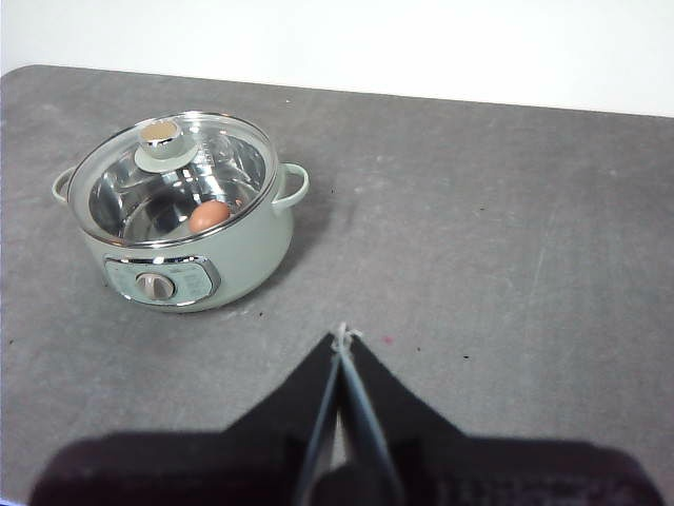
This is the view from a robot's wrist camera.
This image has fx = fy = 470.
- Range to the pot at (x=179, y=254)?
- The depth is 48.3 centimeters.
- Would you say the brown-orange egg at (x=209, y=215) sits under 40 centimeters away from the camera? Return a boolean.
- false
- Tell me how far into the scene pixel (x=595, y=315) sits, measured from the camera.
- 54.7 centimeters or so.
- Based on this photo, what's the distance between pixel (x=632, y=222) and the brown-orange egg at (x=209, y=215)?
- Close to 55.4 centimeters.
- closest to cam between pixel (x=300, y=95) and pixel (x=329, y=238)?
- Pixel (x=329, y=238) is the nearer one.
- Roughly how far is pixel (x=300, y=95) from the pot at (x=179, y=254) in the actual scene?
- approx 50.9 centimeters
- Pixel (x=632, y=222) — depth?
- 63.8 centimeters or so.
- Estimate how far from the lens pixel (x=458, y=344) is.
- Approximately 53.3 centimeters.
